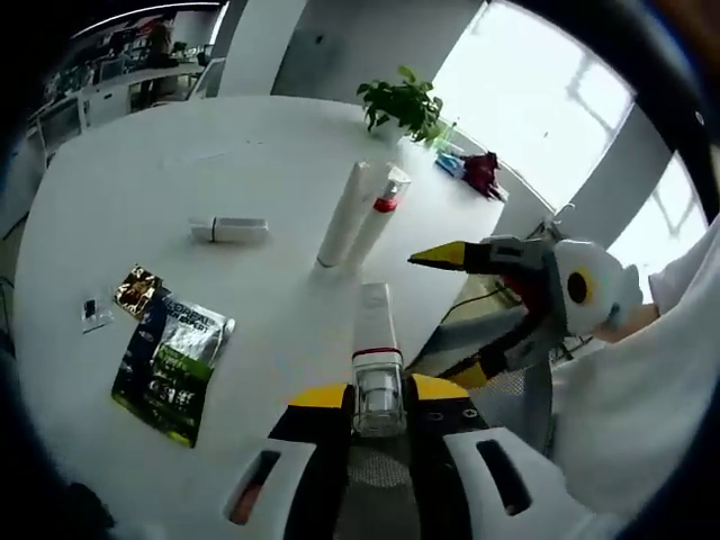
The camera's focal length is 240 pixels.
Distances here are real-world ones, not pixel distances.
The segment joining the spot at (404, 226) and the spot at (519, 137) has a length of 85 inches.
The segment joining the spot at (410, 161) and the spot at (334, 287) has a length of 29 inches.
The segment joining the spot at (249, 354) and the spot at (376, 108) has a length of 39 inches.
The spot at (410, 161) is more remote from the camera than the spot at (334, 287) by 21 inches.
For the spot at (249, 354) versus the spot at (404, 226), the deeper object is the spot at (404, 226).
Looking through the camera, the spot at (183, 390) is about 7 inches away.
